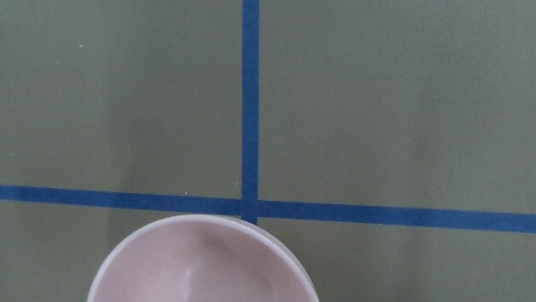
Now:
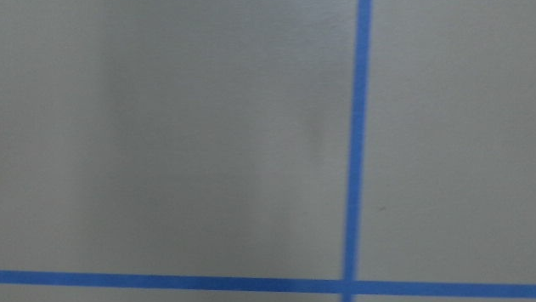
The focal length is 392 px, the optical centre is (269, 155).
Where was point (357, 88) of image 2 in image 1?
out of view
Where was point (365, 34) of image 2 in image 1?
out of view
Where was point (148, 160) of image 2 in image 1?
out of view
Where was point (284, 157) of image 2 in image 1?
out of view
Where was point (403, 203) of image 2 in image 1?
out of view
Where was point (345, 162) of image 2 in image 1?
out of view
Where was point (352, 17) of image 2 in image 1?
out of view
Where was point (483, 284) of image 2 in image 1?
out of view
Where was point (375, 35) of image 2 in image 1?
out of view
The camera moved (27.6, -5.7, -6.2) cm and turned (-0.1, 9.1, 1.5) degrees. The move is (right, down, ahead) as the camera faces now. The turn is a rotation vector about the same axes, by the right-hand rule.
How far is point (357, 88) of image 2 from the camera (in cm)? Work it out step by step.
Same point in image 1: out of view, so can't triangulate
Estimated depth ≈ 27.8 cm
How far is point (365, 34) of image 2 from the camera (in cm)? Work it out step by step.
Same point in image 1: out of view, so can't triangulate
Estimated depth ≈ 27.6 cm
